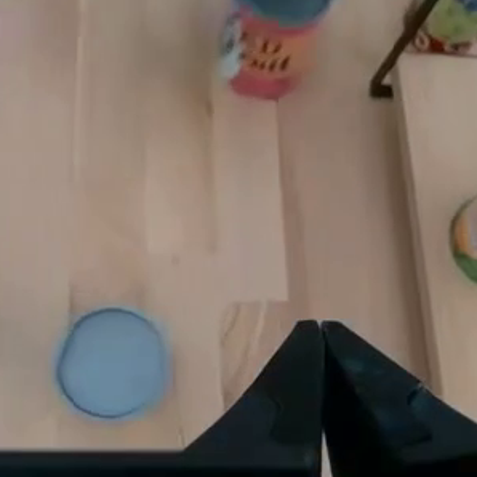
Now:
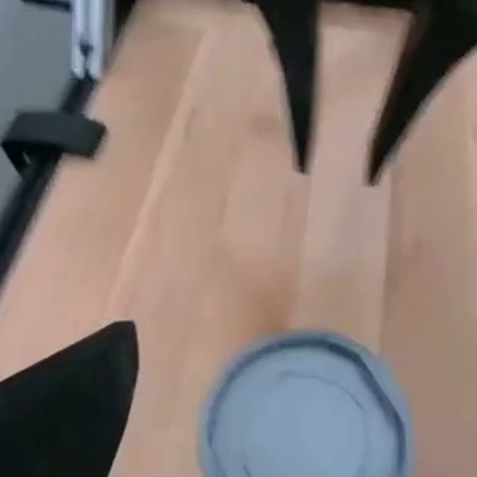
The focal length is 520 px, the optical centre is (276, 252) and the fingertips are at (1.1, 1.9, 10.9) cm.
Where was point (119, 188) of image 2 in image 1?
[53, 3]
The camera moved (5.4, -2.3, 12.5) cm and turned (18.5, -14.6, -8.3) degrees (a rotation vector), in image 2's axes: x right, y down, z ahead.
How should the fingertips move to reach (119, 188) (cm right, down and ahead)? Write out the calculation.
Same point in image 1: (53, 3)
Lens distortion: small
With the camera's turn undone = (53, 3) rotated by (-18.5, 14.6, 8.3) degrees = (232, 181)
Parallax in x = 232 − 119 = 113 px
Pixels from centre = 232 − 276 = -44 px
Depth = (focal length × move right − pixels from centre × move ahead) ÷ parallax = (520 × 5.4 − (-44) × 12.5) ÷ 113 = (2808 − (-550)) ÷ 113 = 3358 ÷ 113 = 29.7 cm
Right of the camera = (x − centre x) × depth ÷ focal length = (119 − 276) × 29.7 ÷ 520 = -9.0 cm
Down from the camera = (y − centre y) × depth ÷ focal length = (188 − 252) × 29.7 ÷ 520 = -3.7 cm
From the fingertips = (right, down, depth) − fingertips = (-9.0, -3.7, 29.7) − (1.1, 1.9, 10.9) = (-10.1, -5.6, 18.8) cm
Is that point where the fingertips would close? no
